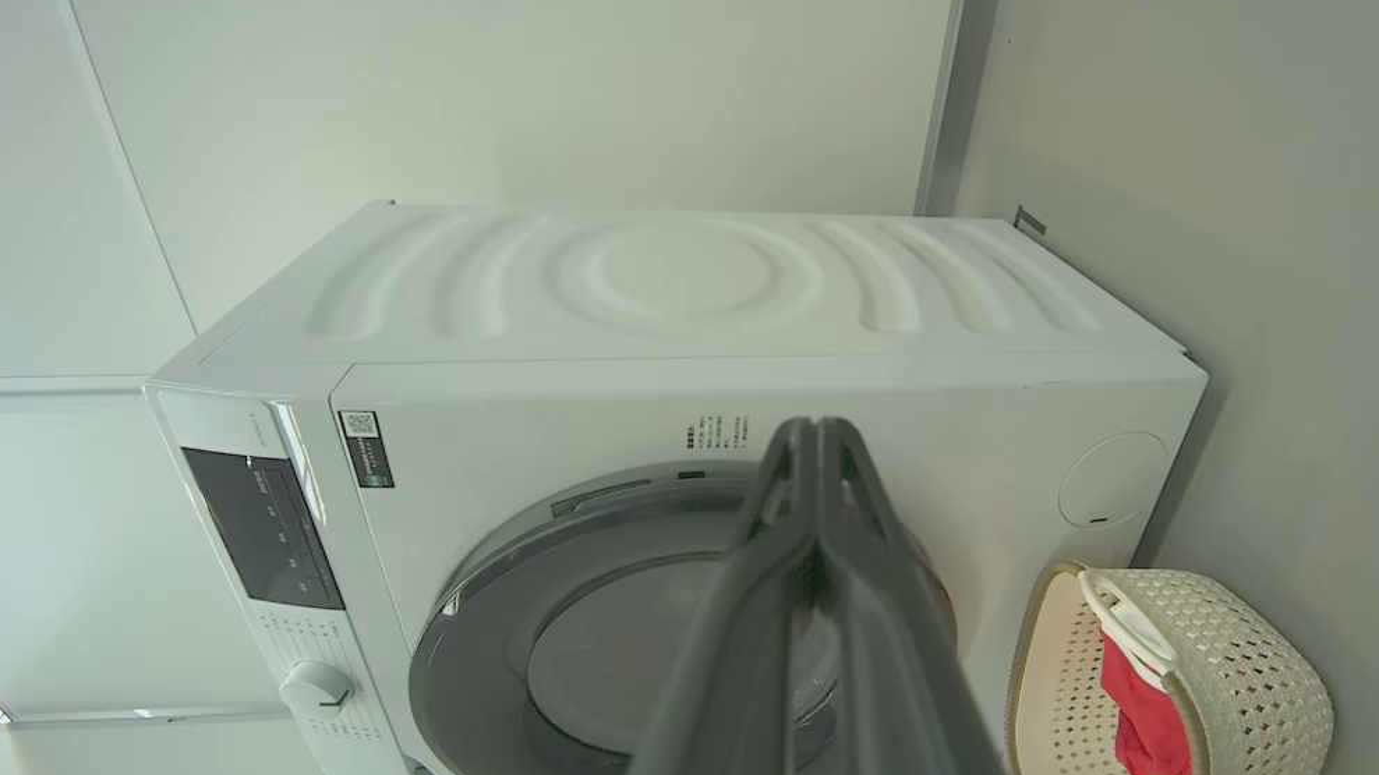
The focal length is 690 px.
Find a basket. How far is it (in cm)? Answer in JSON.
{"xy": [1247, 689], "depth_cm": 44.6}
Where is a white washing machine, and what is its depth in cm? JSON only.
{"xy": [473, 417], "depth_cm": 47.3}
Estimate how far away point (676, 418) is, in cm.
49.6
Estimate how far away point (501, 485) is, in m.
0.505
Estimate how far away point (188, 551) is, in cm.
114.3
